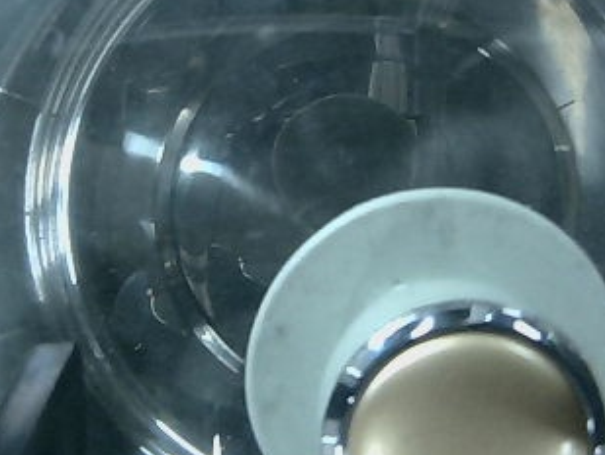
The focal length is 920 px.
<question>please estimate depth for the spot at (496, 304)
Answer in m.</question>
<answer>0.143 m</answer>
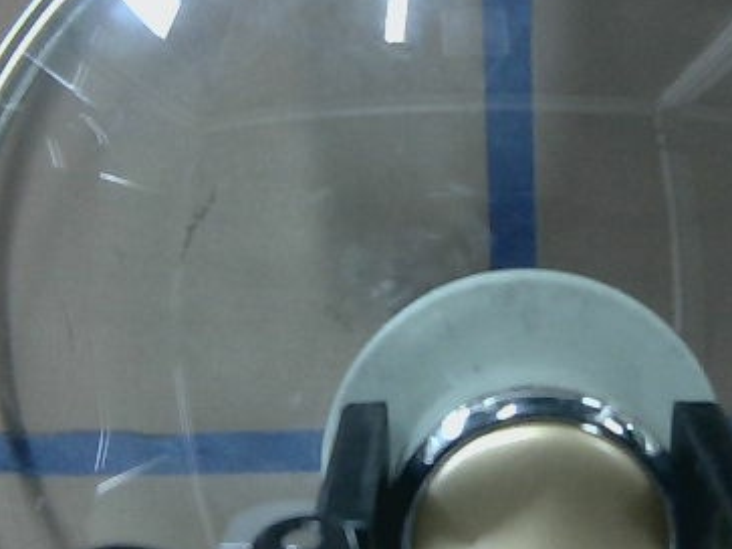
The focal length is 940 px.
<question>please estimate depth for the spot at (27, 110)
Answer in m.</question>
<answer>0.206 m</answer>
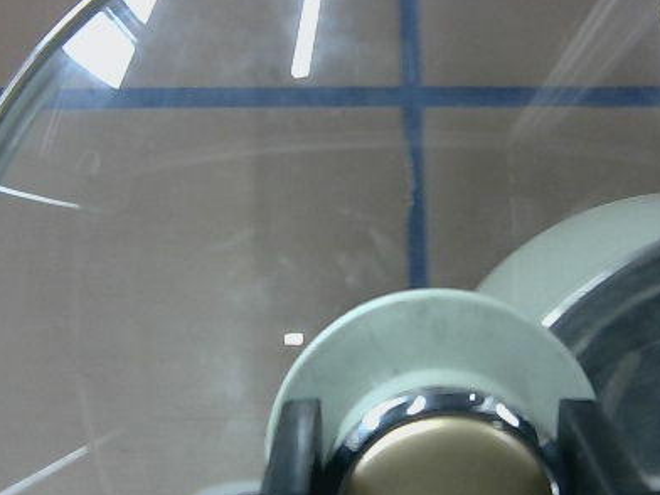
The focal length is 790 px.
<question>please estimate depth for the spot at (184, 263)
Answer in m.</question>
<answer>0.411 m</answer>
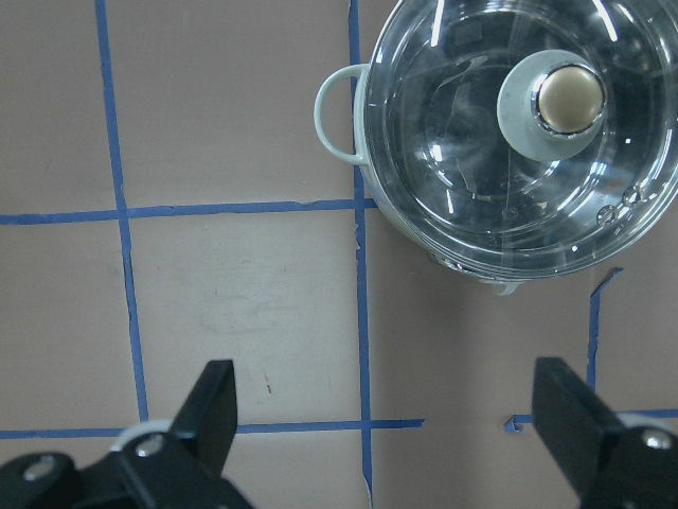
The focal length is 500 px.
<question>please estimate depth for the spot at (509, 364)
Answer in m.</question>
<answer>0.518 m</answer>
